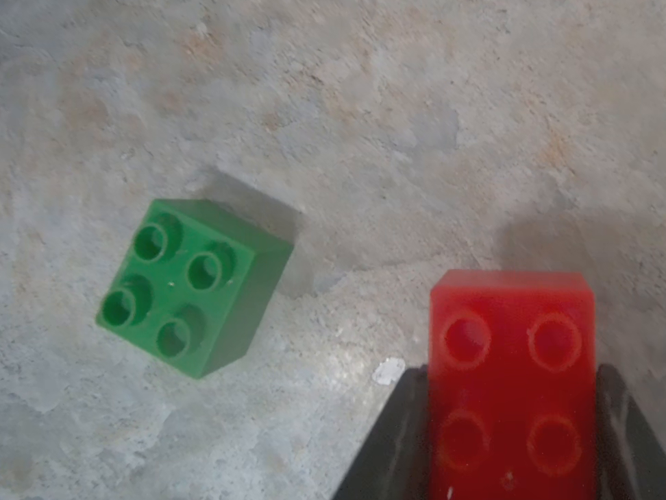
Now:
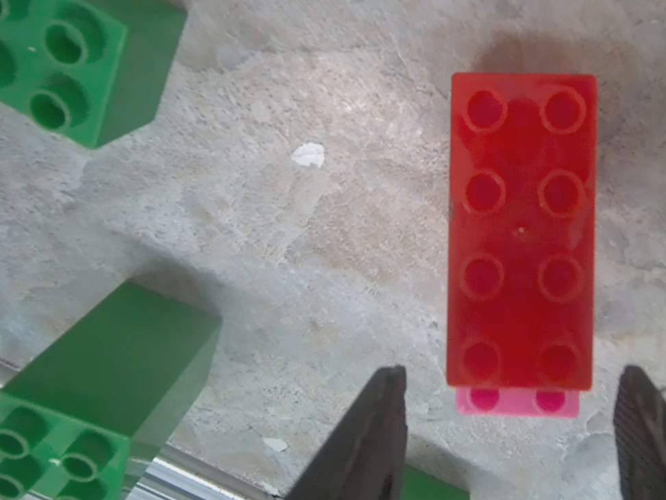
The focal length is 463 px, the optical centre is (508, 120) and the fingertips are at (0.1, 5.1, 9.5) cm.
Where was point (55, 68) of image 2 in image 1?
[187, 299]
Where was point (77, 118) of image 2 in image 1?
[194, 344]
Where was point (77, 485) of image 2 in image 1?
out of view
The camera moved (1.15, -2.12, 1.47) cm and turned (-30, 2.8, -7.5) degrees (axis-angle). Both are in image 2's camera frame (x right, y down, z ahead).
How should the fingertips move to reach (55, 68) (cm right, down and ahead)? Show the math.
Match in image 1: (187, 299)
Lens distortion: small
Without the rotation = (187, 299) rotated by (30, -2.8, 7.5) degrees = (160, 6)
Disparity in x = 160 - 55 = 105 px
Pixels from centre = 160 - 508 = -348 px
Depth = (focal length * move right - pixels from centre * move ahead) / disparity = (463 * 1.15 - (-348) * 1.47) / 105 = (532.45 - (-511.56)) / 105 = 1044.01 / 105 = 9.9 cm
Right of the camera = (x - centre x) * depth / focal length = (55 - 508) * 9.9 / 463 = -9.7 cm
Down from the camera = (y - centre y) * depth / focal length = (68 - 120) * 9.9 / 463 = -1.1 cm
From the fingertips = (right, down, depth) - fingertips = (-9.7, -1.1, 9.9) - (0.1, 5.1, 9.5) = (-9.8, -6.2, 0.4) cm
Between the fingers? no
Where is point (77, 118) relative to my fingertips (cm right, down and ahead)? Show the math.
Match in image 1: (194, 344)
Lens distortion: small
Without the rotation = (194, 344) rotated by (30, -2.8, 7.5) degrees = (177, 48)
Disparity in x = 177 - 77 = 100 px
Pixels from centre = 177 - 508 = -331 px
Depth = (focal length * move right - pixels from centre * move ahead) / disparity = (463 * 1.15 - (-331) * 1.47) / 100 = (532.45 - (-486.57)) / 100 = 1019.02 / 100 = 10.2 cm
Right of the camera = (x - centre x) * depth / focal length = (77 - 508) * 10.2 / 463 = -9.5 cm
Down from the camera = (y - centre y) * depth / focal length = (118 - 120) * 10.2 / 463 = 0.0 cm
From the fingertips = (right, down, depth) - fingertips = (-9.5, 0.0, 10.2) - (0.1, 5.1, 9.5) = (-9.6, -5.1, 0.7) cm
Between the fingers? no
